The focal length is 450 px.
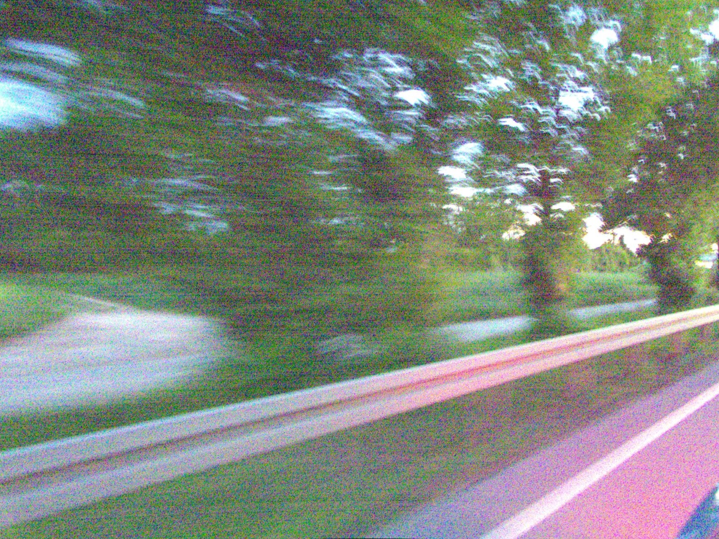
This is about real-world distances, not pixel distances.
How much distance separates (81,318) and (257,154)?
544 inches

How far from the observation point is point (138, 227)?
18.4 feet

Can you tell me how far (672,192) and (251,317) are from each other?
14.6 meters

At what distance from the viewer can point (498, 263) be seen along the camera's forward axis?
2330 inches

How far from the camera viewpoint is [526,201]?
10719mm

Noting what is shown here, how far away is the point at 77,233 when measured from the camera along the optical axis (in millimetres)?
5067

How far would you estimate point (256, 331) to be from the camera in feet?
18.9

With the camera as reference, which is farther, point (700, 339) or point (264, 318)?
point (700, 339)

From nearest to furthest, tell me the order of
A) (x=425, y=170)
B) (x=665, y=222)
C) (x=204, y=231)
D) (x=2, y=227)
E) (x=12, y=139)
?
(x=12, y=139) < (x=2, y=227) < (x=204, y=231) < (x=425, y=170) < (x=665, y=222)

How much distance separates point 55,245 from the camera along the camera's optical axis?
4492 mm

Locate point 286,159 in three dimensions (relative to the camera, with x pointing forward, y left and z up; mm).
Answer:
(5821, 944, 1377)

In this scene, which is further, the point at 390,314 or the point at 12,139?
the point at 390,314

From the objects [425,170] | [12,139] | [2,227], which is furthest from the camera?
[425,170]

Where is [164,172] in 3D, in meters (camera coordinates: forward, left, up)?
(5.01, 2.16, 1.04)

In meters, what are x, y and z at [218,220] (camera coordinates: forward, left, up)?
(5.27, 1.65, 0.55)

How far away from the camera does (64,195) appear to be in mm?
4655

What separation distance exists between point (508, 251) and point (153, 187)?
26.4 ft

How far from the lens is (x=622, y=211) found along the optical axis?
1507cm

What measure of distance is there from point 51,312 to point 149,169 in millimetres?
13255

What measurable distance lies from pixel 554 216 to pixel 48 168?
1012 centimetres

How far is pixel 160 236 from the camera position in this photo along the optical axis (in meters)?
5.44

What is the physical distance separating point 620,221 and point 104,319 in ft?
60.6

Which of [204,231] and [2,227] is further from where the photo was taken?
[204,231]
